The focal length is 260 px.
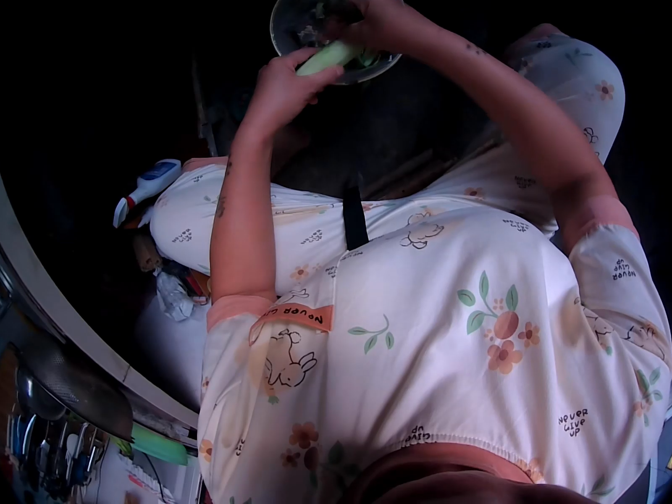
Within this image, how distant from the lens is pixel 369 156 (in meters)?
0.711

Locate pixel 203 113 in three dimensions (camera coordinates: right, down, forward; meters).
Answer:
(-0.324, -0.342, 0.510)

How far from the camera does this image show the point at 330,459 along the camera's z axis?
133 mm

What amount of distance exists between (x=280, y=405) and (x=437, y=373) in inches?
4.67

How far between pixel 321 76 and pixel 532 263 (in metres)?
0.286

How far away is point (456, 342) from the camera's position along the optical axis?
155mm

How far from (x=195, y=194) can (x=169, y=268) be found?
0.483 metres

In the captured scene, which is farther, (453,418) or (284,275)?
(284,275)

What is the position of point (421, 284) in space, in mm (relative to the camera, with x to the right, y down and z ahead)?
(66, 25, 193)

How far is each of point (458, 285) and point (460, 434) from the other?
10.5 cm

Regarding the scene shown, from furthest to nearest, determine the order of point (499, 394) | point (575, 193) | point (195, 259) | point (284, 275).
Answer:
point (284, 275) > point (195, 259) > point (575, 193) > point (499, 394)

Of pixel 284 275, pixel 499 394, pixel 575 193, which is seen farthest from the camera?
pixel 284 275

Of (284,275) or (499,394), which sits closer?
(499,394)

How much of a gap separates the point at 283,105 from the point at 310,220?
0.562 feet

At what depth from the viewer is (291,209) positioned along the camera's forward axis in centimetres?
37.2

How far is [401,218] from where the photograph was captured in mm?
330

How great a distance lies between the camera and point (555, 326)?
0.402 ft

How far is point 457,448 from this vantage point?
0.344 feet

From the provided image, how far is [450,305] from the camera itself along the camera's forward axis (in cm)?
17.1

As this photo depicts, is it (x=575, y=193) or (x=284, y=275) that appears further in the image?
(x=284, y=275)

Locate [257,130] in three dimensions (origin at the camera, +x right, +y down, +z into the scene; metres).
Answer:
(-0.084, -0.131, 0.248)

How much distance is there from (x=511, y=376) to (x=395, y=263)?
0.422 feet

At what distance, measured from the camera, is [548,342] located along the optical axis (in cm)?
10.9
